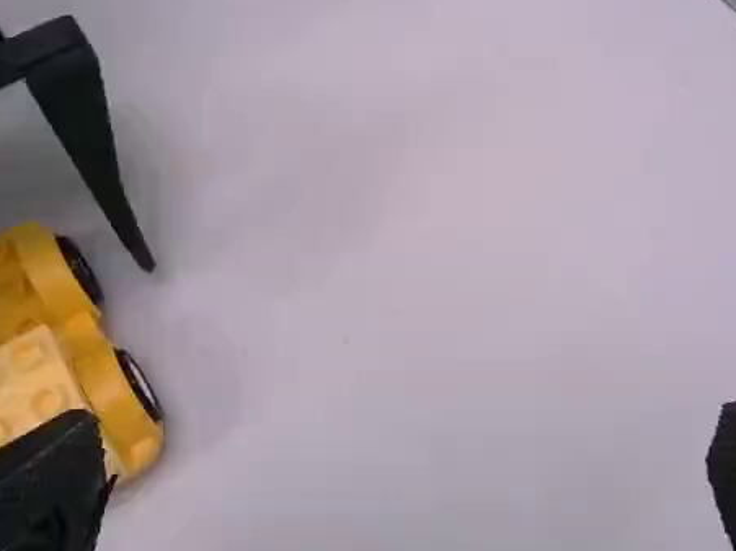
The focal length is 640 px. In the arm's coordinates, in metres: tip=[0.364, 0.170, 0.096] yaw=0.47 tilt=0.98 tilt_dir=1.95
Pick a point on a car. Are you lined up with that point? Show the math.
Car: pixel (7, 372)
Going straight down, the gripper lands at: (360, 513)
Offset right in the picture ≈ -0.104 m
Offset up in the picture ≈ 0.033 m
Picture right, in the arm's axes = (cos(yaw), sin(yaw)) = (cos(0.47), sin(0.47)) = (0.892, 0.453)
Picture up, in the arm's axes = (-sin(yaw), cos(yaw)) = (-0.453, 0.892)
Move = offset right × picture right + offset up × picture up = -0.104 × (0.892, 0.453) + 0.033 × (-0.453, 0.892) = (-0.108, -0.018) m
Target = tip + move = (0.364, 0.170) + (-0.108, -0.018) = (0.256, 0.152) m
Length of the move = √((-0.108)² + (-0.018)²) = 0.109 m
Lined up (within 0.02 m)? 0.109 ≥ 0.02, so no
